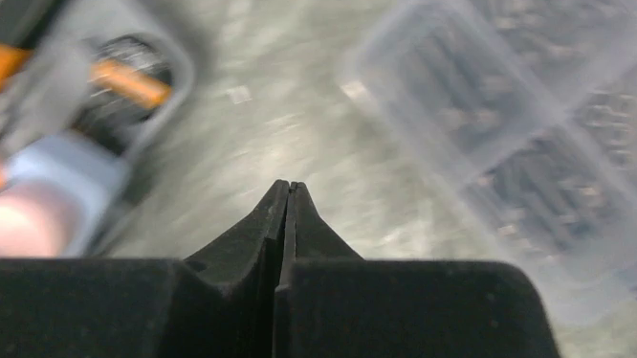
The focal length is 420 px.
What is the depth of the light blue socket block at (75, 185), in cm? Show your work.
Actual size ≈ 4.6 cm
Edges: (41, 139), (103, 221)
Size in pixels = √((103 − 41)² + (221 − 139)²) = 103 px
Distance from the camera = focal length × actual size / size in pixels = 420 × 4.6 / 103 = 18.8 cm
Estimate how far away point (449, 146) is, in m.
0.193
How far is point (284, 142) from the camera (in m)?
0.214
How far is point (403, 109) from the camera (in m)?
0.196
